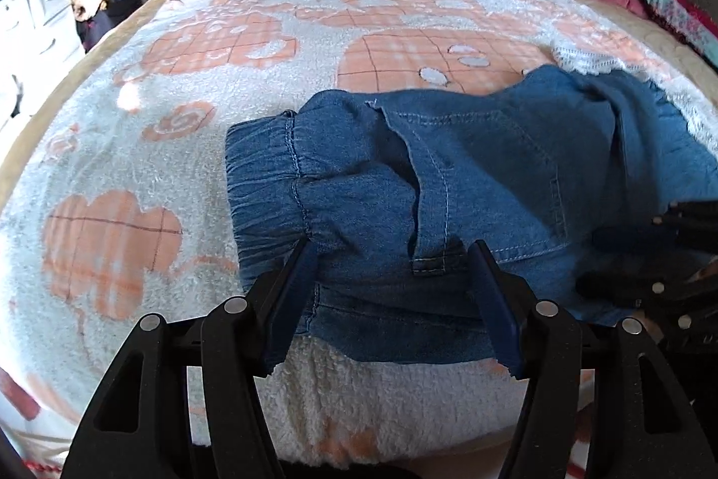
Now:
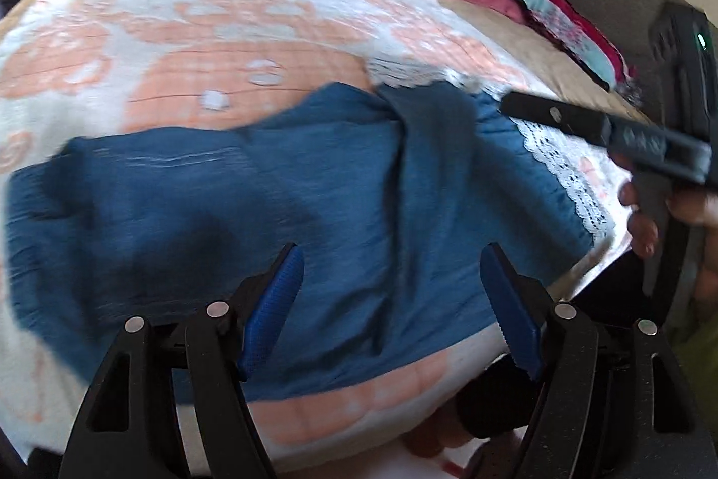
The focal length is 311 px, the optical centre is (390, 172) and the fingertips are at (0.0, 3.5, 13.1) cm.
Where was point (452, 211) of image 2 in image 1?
[660, 182]
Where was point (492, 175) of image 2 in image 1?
[674, 153]
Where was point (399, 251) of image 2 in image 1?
[630, 217]
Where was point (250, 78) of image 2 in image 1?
[459, 59]
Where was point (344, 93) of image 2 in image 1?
[555, 75]
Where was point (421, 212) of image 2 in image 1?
[638, 182]
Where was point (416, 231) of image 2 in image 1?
[640, 196]
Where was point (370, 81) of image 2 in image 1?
[562, 68]
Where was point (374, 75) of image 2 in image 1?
[564, 63]
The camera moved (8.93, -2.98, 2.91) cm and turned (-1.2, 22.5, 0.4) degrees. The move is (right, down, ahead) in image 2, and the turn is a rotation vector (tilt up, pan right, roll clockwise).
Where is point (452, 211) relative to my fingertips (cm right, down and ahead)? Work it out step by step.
Match in image 1: (660, 182)
Lens distortion: too large to triangulate
Estimated depth ≈ 22.5 cm
Right of the camera = (x − centre x) × depth / focal length = (452 − 390) × 22.5 / 311 = 4.5 cm
Down from the camera = (y − centre y) × depth / focal length = (211 − 172) × 22.5 / 311 = 2.8 cm
From the fingertips = (right, down, depth) − fingertips = (4.5, 2.8, 22.5) − (0.0, 3.5, 13.1) = (4.5, -0.7, 9.4) cm
Is that point where the fingertips would close? no
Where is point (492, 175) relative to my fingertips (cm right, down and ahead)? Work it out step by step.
Match in image 1: (674, 153)
Lens distortion: too large to triangulate
Estimated depth ≈ 27.6 cm
Right of the camera ≈ 9.4 cm
Down from the camera ≈ 0.3 cm
From the fingertips = (right, down, depth) − fingertips = (9.4, 0.3, 27.6) − (0.0, 3.5, 13.1) = (9.4, -3.2, 14.5) cm
Is that point where the fingertips would close? no
